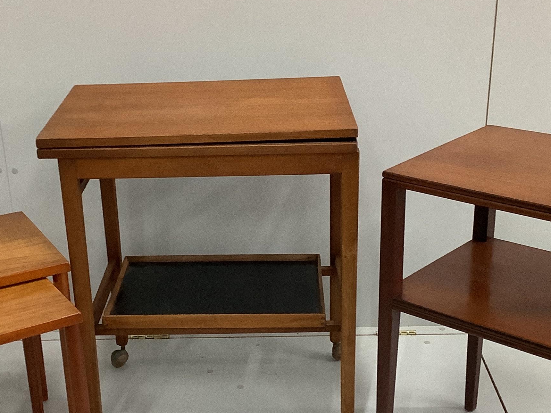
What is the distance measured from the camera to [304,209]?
2365 mm

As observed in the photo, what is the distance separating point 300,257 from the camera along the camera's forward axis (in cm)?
225

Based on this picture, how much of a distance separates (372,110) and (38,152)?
96 centimetres

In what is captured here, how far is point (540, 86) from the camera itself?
225cm

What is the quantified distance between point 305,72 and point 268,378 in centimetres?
83

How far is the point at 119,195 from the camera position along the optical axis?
2357mm

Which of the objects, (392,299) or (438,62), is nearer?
(392,299)

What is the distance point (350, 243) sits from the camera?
5.64 ft

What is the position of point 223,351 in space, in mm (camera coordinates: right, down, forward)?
(-151, 420, 2353)

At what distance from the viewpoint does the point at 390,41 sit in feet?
7.24

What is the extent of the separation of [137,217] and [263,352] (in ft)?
1.74

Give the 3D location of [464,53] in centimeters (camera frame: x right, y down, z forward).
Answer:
(50, -40, 222)

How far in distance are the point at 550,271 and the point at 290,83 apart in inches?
30.0

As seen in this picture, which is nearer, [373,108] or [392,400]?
[392,400]

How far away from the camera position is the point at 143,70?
2.22 meters

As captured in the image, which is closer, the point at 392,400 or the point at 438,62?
the point at 392,400

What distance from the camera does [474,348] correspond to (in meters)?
2.00

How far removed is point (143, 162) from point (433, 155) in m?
0.58

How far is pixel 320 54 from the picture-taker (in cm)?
222

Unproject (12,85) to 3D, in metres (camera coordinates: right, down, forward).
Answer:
(-0.71, -0.32, 2.23)

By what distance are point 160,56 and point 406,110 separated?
68 cm
